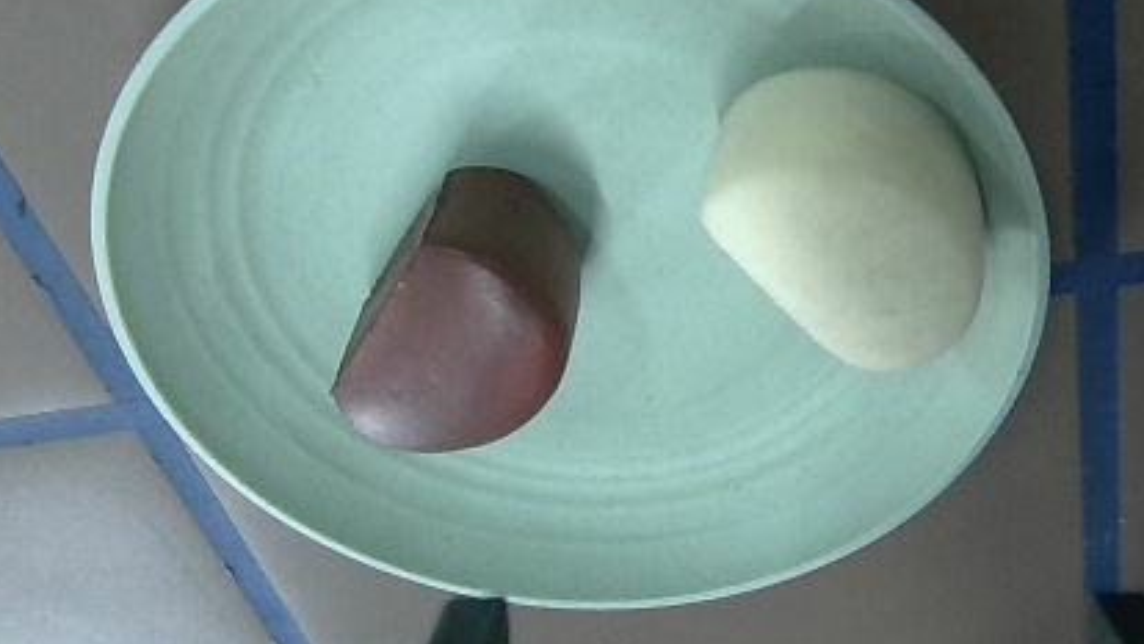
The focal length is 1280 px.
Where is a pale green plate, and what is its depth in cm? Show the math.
Location: (565, 31)
Edges: (95, 243), (1045, 243)
Size in pixels = 1045 - 95 = 950 px
Physical size ≈ 19.2 cm
Depth = focal length · physical size / size in pixels = 1280 · 19.2 / 950 = 25.9 cm
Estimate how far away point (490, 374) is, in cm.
26.0
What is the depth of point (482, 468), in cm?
32.7
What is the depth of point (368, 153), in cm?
27.3
